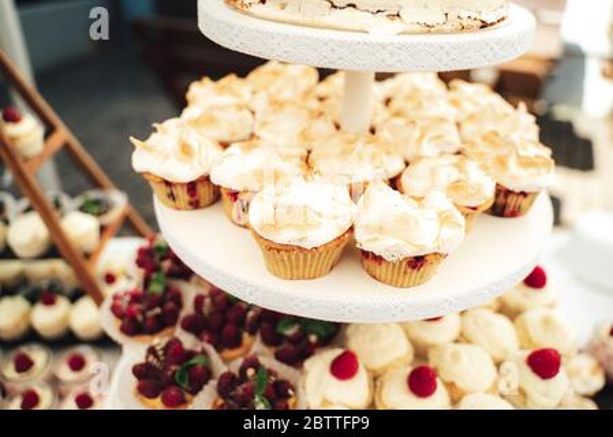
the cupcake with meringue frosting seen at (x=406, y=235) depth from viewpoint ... 54.5cm
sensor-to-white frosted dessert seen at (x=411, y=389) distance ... 64.7cm
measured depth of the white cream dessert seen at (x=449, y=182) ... 60.8cm
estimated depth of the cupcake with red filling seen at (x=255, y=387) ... 63.7cm
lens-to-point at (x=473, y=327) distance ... 72.7cm
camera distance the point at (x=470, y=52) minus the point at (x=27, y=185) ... -26.5cm
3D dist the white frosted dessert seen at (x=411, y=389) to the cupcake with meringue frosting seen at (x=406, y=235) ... 16.1cm
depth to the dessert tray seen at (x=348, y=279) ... 57.0cm
